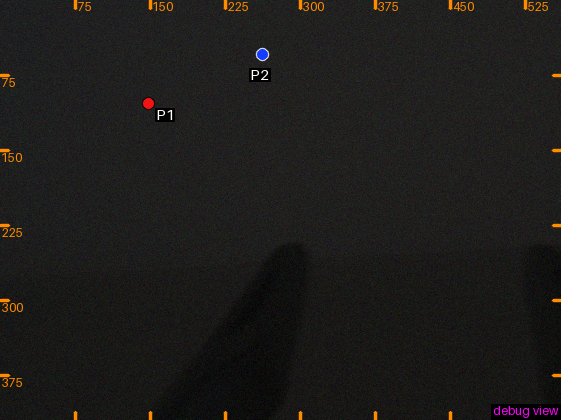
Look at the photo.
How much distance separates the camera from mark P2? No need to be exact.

60 centimeters

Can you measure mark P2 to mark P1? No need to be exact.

14 centimeters

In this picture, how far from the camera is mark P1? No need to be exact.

65 centimeters

